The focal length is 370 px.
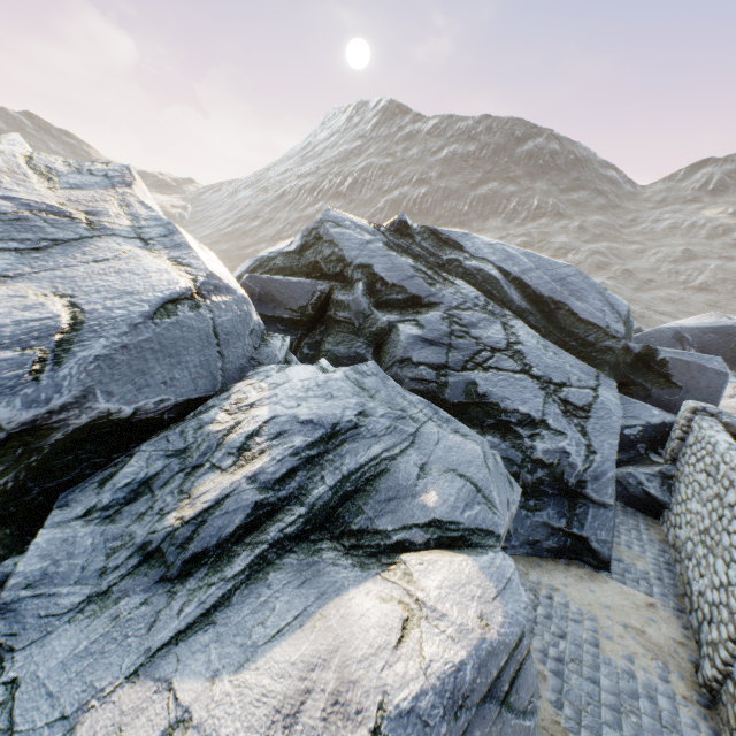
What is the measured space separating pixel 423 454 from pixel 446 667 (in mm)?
2951

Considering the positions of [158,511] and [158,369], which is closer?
[158,511]

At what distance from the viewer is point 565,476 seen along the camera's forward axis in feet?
26.6

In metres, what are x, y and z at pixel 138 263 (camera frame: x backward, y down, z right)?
(-7.10, -2.01, -4.43)

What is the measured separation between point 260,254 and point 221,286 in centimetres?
832

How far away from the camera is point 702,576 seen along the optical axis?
7023 mm

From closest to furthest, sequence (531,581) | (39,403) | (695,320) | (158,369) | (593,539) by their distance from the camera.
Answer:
(39,403) → (158,369) → (531,581) → (593,539) → (695,320)

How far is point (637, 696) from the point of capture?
549 centimetres

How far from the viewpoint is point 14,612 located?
3.84m

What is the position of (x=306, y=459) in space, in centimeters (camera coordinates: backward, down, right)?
(-535, 133, -89)

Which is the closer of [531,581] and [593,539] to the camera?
[531,581]

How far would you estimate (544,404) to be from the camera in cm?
883

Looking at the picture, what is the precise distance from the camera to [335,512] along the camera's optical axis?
16.6 ft

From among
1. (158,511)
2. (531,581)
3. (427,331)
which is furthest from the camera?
(427,331)

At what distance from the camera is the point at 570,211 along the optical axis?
235ft

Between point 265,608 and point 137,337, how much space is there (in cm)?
413

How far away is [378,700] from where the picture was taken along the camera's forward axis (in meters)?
3.08

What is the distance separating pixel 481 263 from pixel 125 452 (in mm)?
11512

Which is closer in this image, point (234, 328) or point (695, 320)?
point (234, 328)

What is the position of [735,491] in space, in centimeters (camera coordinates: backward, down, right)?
(-681, 229, 680)

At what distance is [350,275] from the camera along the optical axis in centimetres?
1166

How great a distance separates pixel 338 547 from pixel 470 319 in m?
7.93

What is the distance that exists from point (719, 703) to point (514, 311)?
967 centimetres
